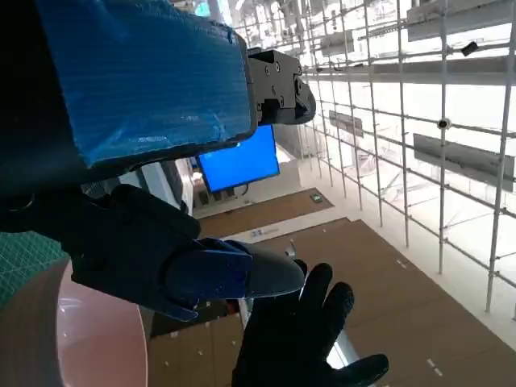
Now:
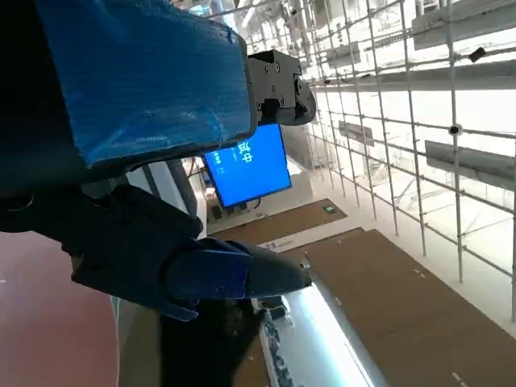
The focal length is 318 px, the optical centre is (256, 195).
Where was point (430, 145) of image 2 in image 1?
[418, 138]
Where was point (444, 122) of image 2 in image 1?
[433, 116]
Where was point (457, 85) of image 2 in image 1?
[448, 78]
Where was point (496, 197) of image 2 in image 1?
[478, 192]
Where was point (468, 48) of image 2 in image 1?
[461, 42]
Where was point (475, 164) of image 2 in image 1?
[460, 159]
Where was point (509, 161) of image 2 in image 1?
[493, 157]
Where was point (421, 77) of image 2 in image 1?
[413, 70]
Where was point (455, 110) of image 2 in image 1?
[445, 104]
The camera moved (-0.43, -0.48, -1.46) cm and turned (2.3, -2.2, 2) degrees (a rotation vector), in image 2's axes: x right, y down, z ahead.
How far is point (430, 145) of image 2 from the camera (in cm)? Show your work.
Same point in image 1: (418, 138)
Lens distortion: small
Corrected for the turn = (418, 138) rotated by (-2.3, 2.2, -2) degrees = (431, 144)
Shift in x = 431 - 430 = 1 px, too small to triangulate
Estimated depth ~ 310.8 cm
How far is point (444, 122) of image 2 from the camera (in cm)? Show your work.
Same point in image 1: (433, 116)
Lens distortion: small
Corrected for the turn = (433, 116) rotated by (-2.3, 2.2, -2) degrees = (445, 121)
Shift in x = 445 - 444 = 1 px, too small to triangulate
Estimated depth ~ 286.5 cm
